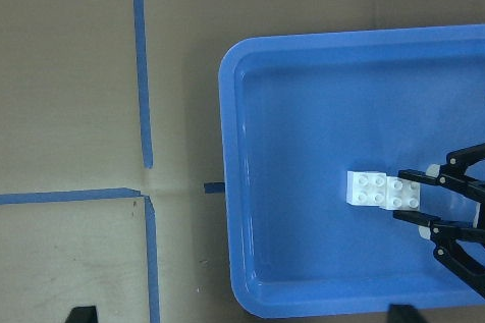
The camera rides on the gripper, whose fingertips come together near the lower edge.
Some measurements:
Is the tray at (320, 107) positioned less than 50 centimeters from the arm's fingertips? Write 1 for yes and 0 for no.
1
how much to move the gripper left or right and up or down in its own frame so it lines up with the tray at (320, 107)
right: 10.0 centimeters; up: 5.7 centimeters
